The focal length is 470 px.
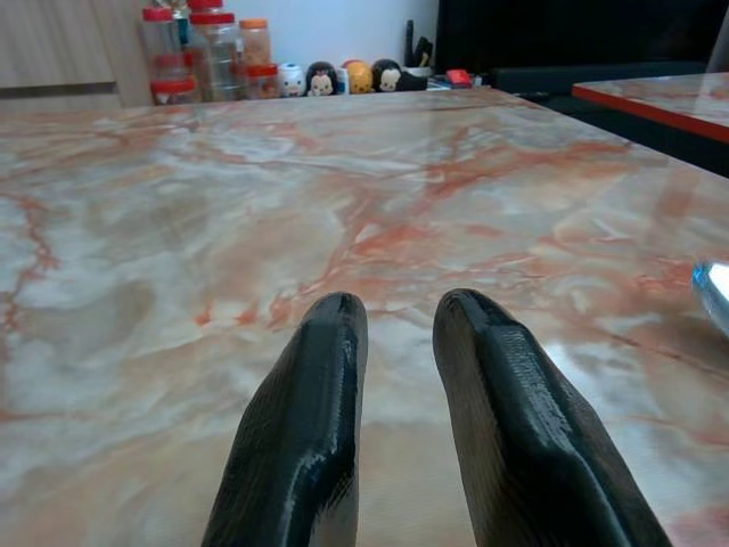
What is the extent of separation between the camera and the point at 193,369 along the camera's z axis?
0.216 m

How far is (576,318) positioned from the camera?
0.244 metres

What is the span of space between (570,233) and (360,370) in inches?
11.55

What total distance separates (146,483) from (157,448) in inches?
0.60

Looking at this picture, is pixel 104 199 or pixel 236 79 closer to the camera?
pixel 104 199

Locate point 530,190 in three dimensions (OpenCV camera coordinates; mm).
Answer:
(142, -72, 400)

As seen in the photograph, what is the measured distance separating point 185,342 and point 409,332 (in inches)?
4.48

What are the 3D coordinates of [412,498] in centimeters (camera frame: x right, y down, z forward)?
(1.6, 7.7, 15.9)

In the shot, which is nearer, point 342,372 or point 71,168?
point 342,372

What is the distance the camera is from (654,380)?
206mm

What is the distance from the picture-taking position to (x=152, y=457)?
0.176 m

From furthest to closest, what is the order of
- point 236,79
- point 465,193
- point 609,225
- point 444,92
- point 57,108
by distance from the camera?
1. point 236,79
2. point 57,108
3. point 444,92
4. point 465,193
5. point 609,225

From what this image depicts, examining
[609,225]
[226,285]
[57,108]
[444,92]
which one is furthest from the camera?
[57,108]

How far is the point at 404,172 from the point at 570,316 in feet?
0.800

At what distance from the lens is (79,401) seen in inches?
7.89

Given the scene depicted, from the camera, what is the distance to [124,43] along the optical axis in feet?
3.301

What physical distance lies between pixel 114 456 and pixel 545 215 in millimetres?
316

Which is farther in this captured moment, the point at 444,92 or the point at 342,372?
the point at 444,92

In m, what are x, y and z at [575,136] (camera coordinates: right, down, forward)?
(0.249, -0.165, 0.548)

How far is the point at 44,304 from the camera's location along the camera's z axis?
26.4 cm

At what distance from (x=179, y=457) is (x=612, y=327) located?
0.212 m

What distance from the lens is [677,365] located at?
8.39 inches

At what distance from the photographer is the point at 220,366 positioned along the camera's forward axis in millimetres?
217
